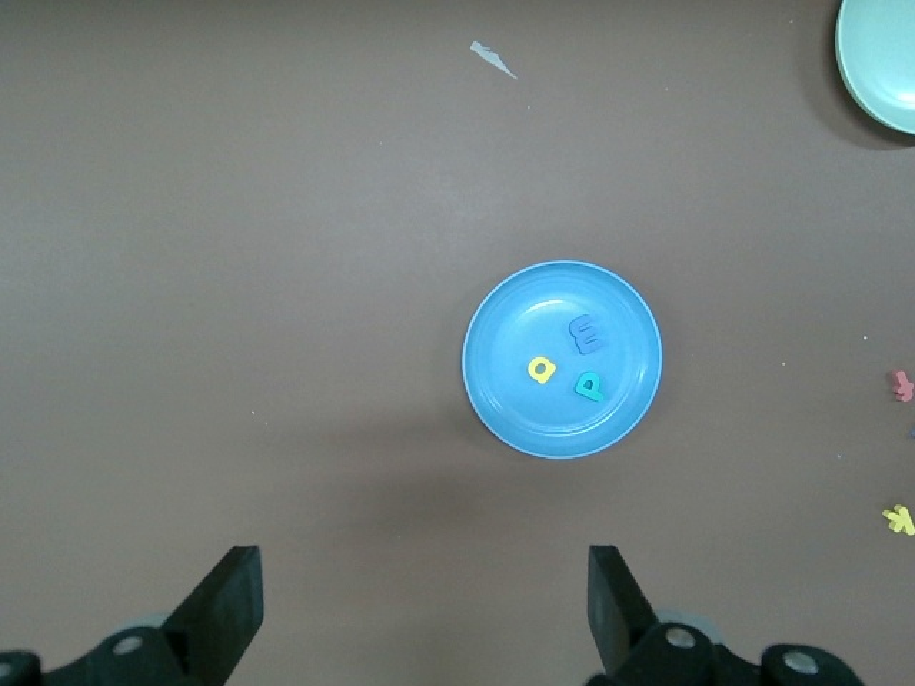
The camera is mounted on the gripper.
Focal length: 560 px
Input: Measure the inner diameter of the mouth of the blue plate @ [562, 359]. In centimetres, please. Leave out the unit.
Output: 18.5
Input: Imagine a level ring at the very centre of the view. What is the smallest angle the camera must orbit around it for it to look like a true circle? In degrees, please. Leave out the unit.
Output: 5
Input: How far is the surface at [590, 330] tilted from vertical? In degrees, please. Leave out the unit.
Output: 89
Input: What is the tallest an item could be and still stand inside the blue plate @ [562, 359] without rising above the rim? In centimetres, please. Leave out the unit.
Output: 1.7
